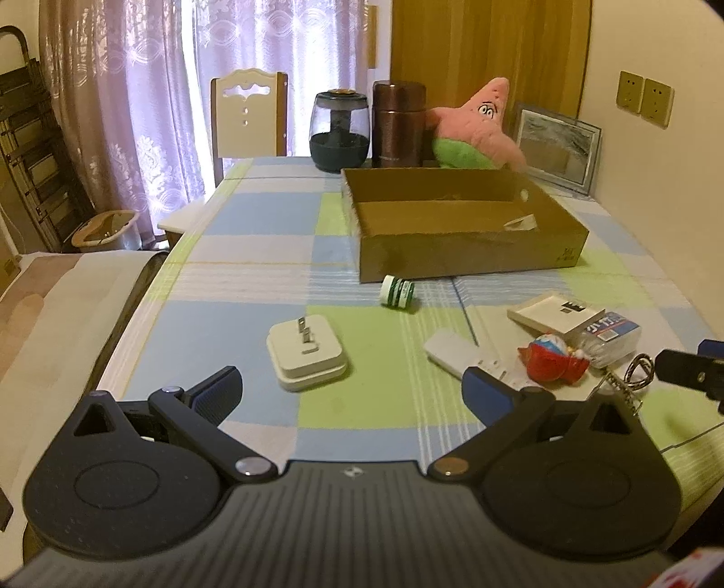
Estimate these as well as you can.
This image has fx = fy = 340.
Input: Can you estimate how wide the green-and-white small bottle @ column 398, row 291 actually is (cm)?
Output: Roughly 3.6 centimeters
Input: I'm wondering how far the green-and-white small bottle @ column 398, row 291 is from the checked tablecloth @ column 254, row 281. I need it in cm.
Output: Roughly 17.2 centimeters
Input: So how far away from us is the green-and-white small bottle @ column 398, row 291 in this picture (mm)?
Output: Roughly 351 millimeters
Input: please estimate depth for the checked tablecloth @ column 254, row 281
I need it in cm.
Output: Roughly 39.4 centimeters
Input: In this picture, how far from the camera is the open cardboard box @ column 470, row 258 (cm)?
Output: Roughly 39.0 centimeters
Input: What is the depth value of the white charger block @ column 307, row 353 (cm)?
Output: Roughly 28.1 centimeters
